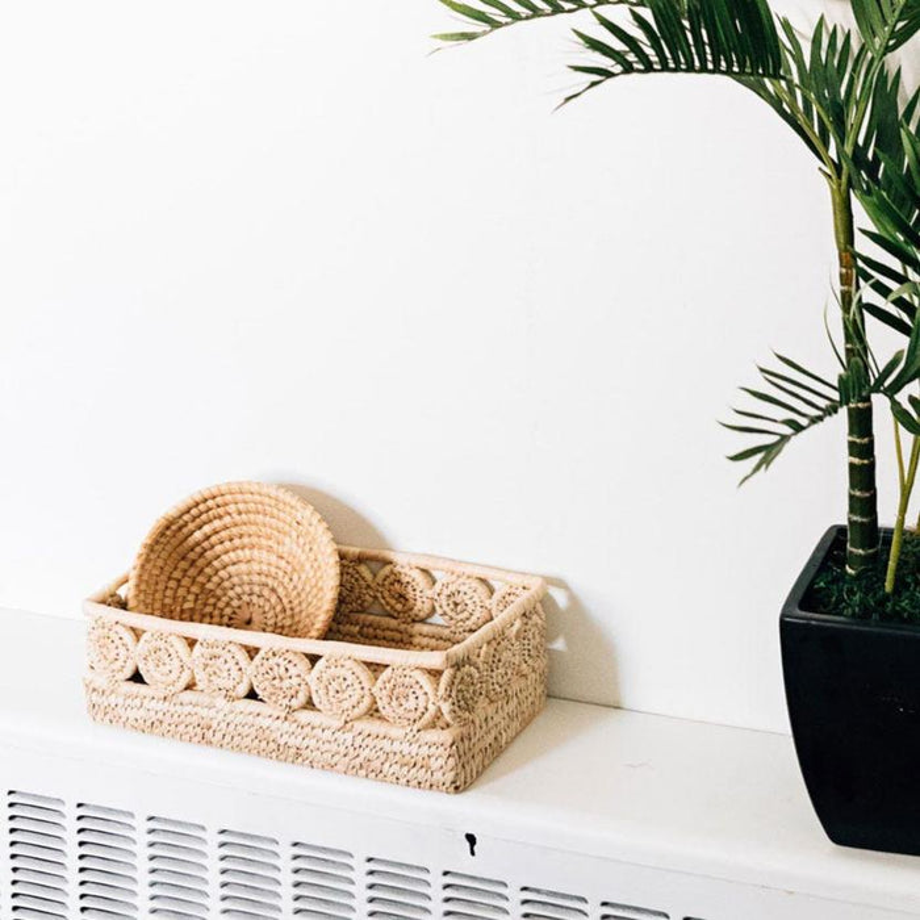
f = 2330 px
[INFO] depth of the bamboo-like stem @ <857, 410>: 1.716m
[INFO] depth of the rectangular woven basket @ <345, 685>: 1.896m
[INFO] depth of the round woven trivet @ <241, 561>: 2.100m
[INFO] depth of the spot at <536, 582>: 2.006m
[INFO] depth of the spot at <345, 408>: 2.077m
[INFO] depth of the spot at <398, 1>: 1.957m
